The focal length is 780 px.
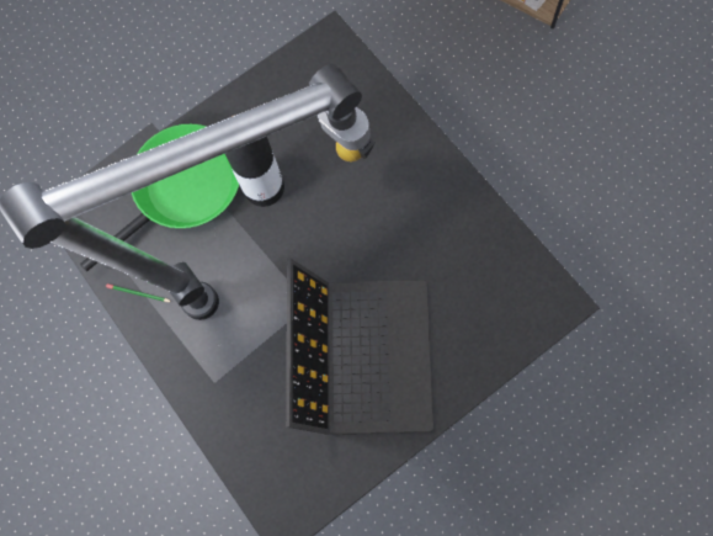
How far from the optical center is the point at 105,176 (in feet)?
3.370

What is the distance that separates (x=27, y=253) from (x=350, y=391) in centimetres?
140.0

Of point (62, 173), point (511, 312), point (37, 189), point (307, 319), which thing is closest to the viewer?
point (37, 189)

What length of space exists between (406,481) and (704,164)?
1.334m

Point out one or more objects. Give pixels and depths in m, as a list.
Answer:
- bottle (257,173): 1.526 m

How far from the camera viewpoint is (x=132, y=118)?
2581 millimetres

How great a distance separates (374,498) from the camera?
7.241 feet

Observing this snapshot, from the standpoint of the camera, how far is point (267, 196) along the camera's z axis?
5.396 feet

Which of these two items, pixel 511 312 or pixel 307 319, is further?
pixel 511 312

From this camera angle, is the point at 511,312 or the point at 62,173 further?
the point at 62,173

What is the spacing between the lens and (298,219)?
168.1 centimetres

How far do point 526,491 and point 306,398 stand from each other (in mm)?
1011

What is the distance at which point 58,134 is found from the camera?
257.9cm

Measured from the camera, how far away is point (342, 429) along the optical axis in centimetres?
154.1

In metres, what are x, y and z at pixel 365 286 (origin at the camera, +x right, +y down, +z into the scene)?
(0.018, 0.038, 1.620)

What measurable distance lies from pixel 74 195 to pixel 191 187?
27.90 inches

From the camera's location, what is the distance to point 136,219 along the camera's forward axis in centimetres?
164.8

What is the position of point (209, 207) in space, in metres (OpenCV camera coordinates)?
(-0.318, -0.131, 1.695)
